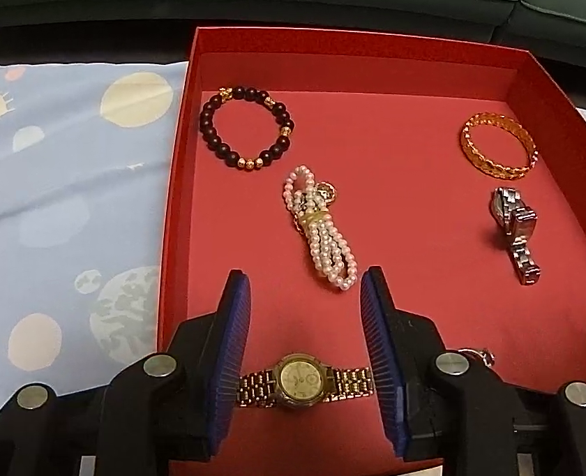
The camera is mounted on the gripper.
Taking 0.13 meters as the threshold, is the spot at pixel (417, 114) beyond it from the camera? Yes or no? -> Yes.
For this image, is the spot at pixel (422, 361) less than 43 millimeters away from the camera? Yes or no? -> No.
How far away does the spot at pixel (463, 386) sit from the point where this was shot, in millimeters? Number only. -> 74
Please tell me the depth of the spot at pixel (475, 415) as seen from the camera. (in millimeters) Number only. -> 67
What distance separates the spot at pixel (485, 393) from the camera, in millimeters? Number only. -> 72
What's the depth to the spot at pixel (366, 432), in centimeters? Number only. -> 16
